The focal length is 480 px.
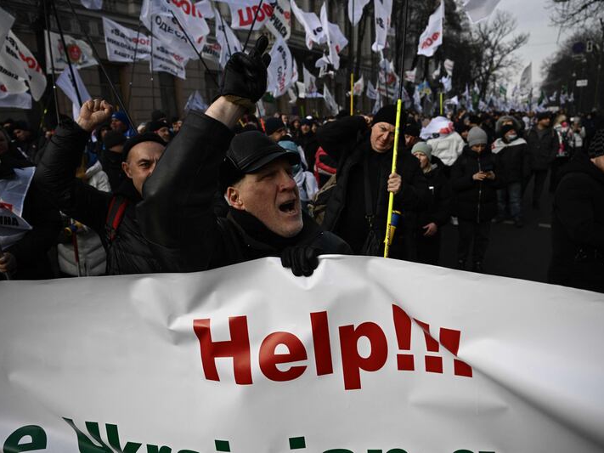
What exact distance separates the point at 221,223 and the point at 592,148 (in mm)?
2461

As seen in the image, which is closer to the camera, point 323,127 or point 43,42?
point 323,127

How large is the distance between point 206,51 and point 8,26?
5403 millimetres

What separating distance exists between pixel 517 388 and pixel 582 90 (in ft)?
190

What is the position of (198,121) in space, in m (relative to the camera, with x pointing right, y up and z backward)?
(-0.29, 0.29, -1.33)

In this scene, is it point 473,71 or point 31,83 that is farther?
point 473,71

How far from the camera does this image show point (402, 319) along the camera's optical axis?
136 centimetres

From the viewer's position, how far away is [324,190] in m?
3.98

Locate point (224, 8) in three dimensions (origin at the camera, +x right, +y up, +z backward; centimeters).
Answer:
(-379, 1071, -2339)

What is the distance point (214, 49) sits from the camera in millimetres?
9551

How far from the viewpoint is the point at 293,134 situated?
1181 cm

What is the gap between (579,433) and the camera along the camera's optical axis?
3.90ft

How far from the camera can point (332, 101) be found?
14.2 meters

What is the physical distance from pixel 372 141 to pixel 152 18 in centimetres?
520

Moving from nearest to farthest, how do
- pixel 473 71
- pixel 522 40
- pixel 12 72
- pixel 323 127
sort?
pixel 323 127, pixel 12 72, pixel 522 40, pixel 473 71

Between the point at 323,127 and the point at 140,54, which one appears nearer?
the point at 323,127

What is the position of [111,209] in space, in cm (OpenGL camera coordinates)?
(-94, 8, -237)

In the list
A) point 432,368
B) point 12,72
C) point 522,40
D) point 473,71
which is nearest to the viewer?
point 432,368

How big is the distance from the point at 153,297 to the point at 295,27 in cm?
3121

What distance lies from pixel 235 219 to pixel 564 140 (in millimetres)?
11147

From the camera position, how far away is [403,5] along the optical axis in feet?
6.50

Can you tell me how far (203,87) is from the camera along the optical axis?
21.5 meters

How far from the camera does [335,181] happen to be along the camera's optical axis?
12.7 ft
